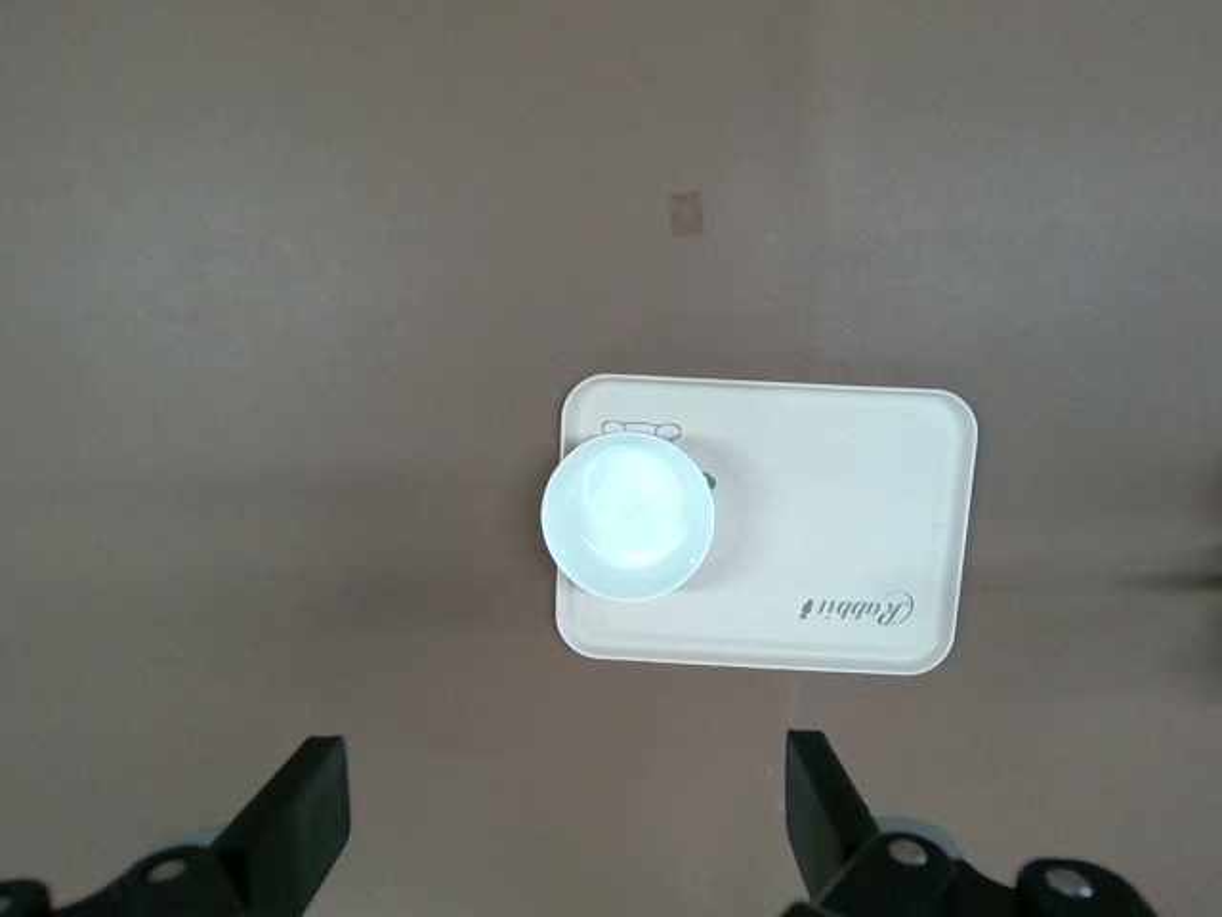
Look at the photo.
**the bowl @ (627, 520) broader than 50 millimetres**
yep

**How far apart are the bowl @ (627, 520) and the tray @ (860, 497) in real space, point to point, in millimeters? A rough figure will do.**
176 millimetres

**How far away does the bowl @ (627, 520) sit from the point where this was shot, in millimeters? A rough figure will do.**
547 millimetres

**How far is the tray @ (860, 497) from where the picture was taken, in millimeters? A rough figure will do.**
556 millimetres

